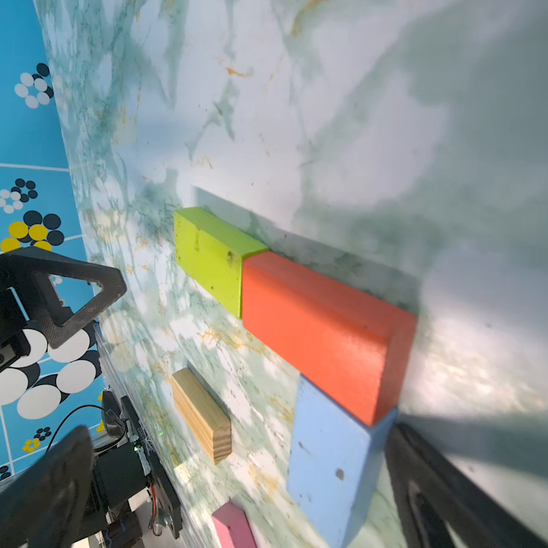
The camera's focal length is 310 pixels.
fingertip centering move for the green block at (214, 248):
left 0.9 centimetres, then up 3.8 centimetres
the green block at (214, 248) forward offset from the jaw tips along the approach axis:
5.5 centimetres
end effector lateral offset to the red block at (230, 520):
left 0.3 centimetres
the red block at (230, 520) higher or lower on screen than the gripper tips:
lower
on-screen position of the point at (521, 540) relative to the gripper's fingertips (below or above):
below
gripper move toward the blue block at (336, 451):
right 3.1 centimetres, then down 0.2 centimetres, then back 0.1 centimetres
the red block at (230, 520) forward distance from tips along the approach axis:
4.7 centimetres
